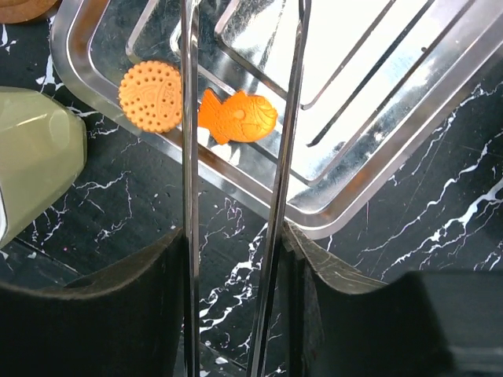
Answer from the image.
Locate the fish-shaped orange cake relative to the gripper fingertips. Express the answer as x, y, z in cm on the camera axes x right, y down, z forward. (0.4, -6.8, 6.8)
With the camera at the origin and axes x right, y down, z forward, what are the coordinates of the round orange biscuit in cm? (-6.8, -7.2, 20.9)
